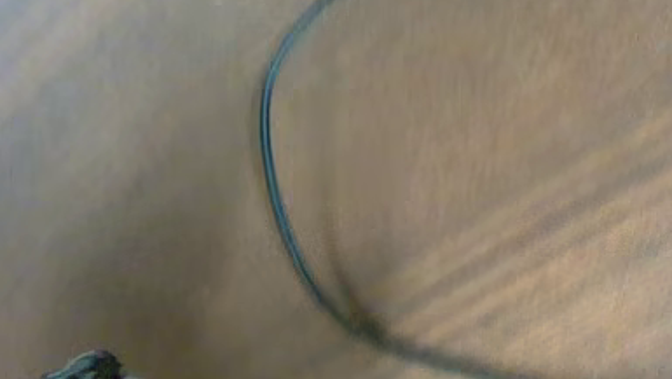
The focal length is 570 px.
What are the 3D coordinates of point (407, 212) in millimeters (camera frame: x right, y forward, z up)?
(33, 256, -10)

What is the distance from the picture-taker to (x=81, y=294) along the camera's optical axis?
13.59 inches

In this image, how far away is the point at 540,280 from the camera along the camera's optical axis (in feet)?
0.73

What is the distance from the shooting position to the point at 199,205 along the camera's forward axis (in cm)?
31.5

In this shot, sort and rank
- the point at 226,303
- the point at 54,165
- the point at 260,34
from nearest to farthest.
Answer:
the point at 226,303 < the point at 260,34 < the point at 54,165

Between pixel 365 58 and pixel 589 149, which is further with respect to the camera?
pixel 365 58

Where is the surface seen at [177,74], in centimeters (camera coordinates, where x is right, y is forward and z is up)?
(-9.2, 34.3, 6.8)

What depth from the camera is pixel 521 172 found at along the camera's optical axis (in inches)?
9.20

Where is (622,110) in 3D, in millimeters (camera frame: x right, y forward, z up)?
(117, 218, 32)

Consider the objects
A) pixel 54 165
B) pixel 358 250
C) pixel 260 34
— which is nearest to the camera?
pixel 358 250

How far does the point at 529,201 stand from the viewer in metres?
0.23

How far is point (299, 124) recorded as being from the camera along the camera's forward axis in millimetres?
294

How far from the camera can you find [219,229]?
30.6 cm

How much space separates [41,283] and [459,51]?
0.930 ft

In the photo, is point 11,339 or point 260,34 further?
point 11,339

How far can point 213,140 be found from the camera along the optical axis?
319mm

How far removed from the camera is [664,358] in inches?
7.71

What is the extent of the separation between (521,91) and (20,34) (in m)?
0.36

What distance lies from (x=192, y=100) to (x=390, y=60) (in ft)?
0.40

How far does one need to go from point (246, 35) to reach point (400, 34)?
0.310 feet

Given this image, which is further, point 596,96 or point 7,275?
point 7,275

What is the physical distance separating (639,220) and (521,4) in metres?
0.11

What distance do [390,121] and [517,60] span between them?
65 millimetres
